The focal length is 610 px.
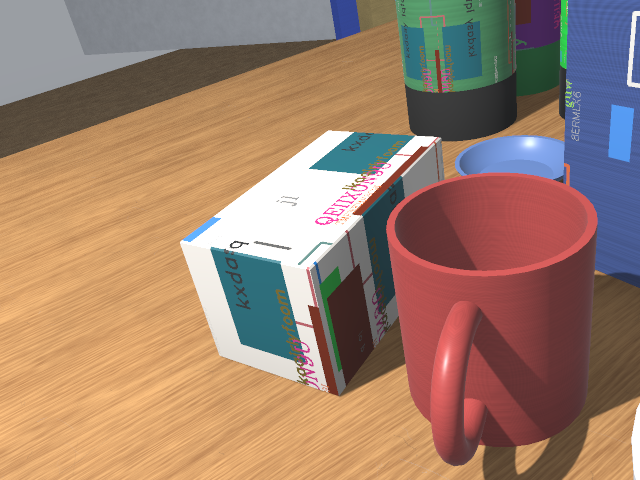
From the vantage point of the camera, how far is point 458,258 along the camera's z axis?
0.27 m

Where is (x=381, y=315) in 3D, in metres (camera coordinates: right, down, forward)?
(0.029, 0.036, 0.287)

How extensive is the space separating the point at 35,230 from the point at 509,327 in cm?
40.0

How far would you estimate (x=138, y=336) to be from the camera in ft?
1.08

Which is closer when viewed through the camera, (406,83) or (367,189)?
(367,189)

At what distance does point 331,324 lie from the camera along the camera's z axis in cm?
25.0

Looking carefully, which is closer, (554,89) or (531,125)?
(531,125)

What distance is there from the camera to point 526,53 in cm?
51.3

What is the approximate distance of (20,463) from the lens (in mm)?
265

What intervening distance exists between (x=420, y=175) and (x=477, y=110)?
0.19 meters

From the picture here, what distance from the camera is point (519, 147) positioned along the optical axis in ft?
1.39

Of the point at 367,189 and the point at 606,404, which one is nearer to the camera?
the point at 606,404

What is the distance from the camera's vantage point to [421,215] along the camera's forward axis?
0.25 m

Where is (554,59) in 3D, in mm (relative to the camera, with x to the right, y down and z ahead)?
(202, -156, 522)

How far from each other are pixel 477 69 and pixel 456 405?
1.075ft

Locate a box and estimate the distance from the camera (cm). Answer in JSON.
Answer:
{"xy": [311, 257], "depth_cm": 23.6}

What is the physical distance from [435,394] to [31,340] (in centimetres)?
26.0

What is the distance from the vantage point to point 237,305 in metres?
0.27
